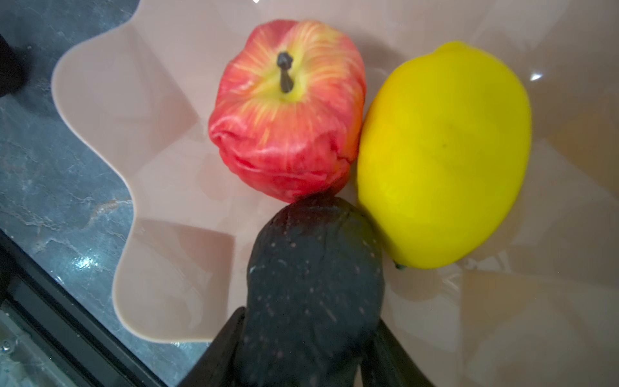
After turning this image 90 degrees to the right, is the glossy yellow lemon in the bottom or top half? bottom
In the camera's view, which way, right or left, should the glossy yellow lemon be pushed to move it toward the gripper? left
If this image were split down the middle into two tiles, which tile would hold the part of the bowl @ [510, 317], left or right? right
